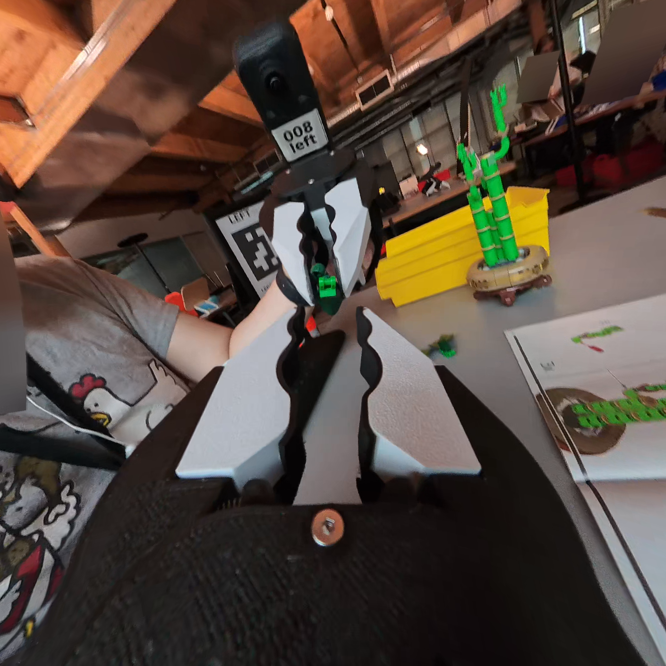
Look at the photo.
Between the point at (x=198, y=87) and the point at (x=479, y=252), the object deeper in the scene is the point at (x=198, y=87).
From the camera's viewpoint, the closer of the point at (x=157, y=56) and the point at (x=348, y=335) is the point at (x=348, y=335).
The point at (x=324, y=225) lies at roughly 23 cm from the camera.
